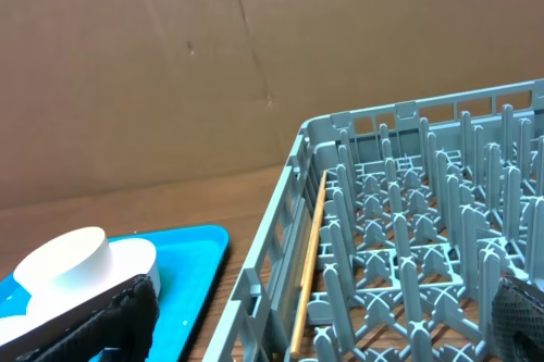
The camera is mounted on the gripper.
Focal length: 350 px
<question>distance left right from fingers to the grey dish rack located at <468, 244>? Use cm. Roughly is fine.</question>
<answer>12 cm to the right</answer>
<question>Which way must you shift to be aligned with the thin wooden stick located at <310, 254>: left or right?</question>
<answer>left</answer>
<question>Is the gripper going to be short of the grey dish rack located at <468, 244> even after moving 33 cm in the direction it points?</question>
<answer>nope</answer>
<question>Do you know how far the fingertips are from the teal serving tray located at <186, 264>? Use cm. Roughly is fine.</question>
<answer>approx. 38 cm</answer>
<question>How far to go forward till I'm level with the thin wooden stick located at <310, 254>? Use cm. Roughly is fine.</question>
<answer>approx. 22 cm</answer>
